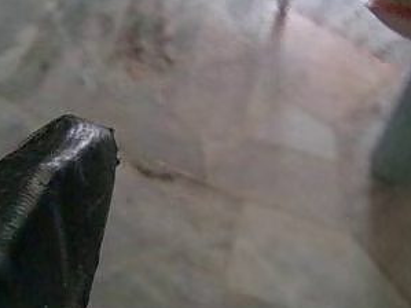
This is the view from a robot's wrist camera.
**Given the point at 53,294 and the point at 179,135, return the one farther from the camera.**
That's the point at 179,135.

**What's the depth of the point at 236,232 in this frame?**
The point at 236,232 sits about 90.2 centimeters away.

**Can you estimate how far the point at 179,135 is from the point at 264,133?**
Looks like 15.3 centimeters.

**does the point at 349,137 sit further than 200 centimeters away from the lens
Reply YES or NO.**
NO

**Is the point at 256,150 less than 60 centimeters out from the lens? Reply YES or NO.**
NO

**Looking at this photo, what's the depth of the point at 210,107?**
105.2 centimeters or so.

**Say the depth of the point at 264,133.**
About 100.5 centimeters.

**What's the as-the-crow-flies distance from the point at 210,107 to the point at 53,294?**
Roughly 98.1 centimeters in a straight line.

